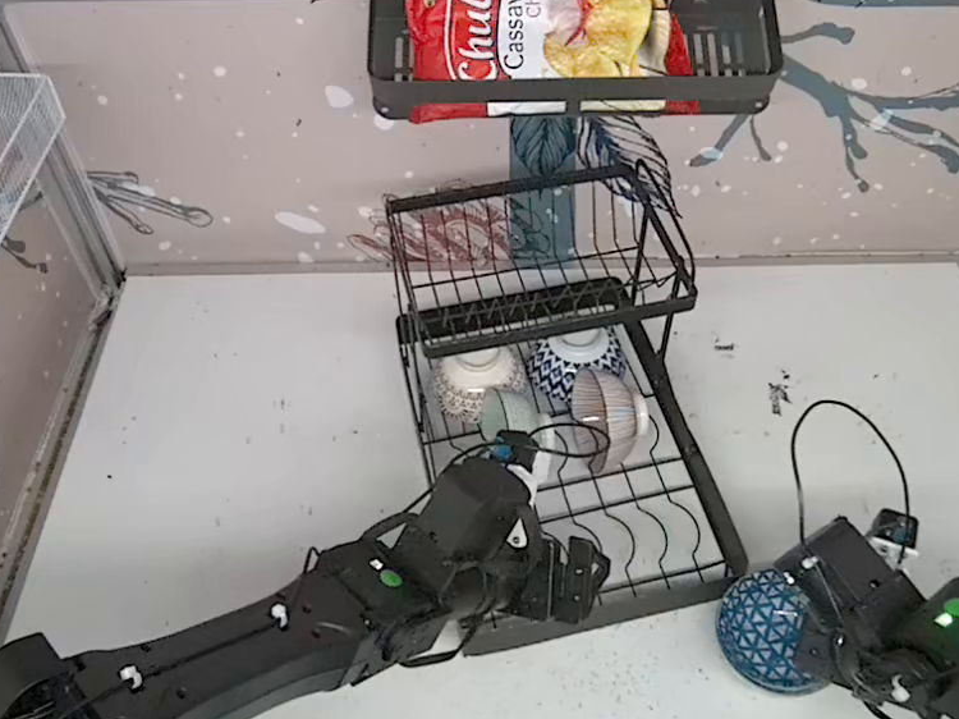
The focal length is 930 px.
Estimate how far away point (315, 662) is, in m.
0.55
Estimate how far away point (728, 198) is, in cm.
120.9
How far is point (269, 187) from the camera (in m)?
1.19
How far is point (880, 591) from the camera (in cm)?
64.4
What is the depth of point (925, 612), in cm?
60.1
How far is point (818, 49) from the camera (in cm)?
104.2
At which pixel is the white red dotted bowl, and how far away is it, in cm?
(489, 389), 103.2 cm
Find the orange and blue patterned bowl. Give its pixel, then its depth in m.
(558, 363), 1.046 m
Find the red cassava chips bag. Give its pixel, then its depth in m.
(482, 7), 0.890 m
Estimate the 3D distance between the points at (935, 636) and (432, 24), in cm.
67.6
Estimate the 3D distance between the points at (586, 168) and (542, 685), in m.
0.61
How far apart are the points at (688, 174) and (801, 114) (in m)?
0.15
